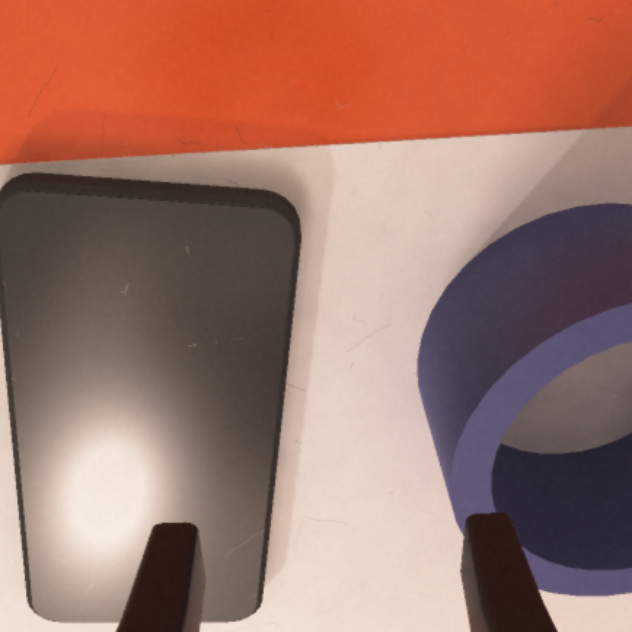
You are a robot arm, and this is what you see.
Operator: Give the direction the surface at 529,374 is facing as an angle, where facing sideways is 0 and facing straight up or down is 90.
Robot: 90 degrees
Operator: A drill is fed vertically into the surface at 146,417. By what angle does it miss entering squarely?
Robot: 0 degrees
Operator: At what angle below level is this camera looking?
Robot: 58 degrees
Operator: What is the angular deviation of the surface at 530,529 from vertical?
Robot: 0 degrees
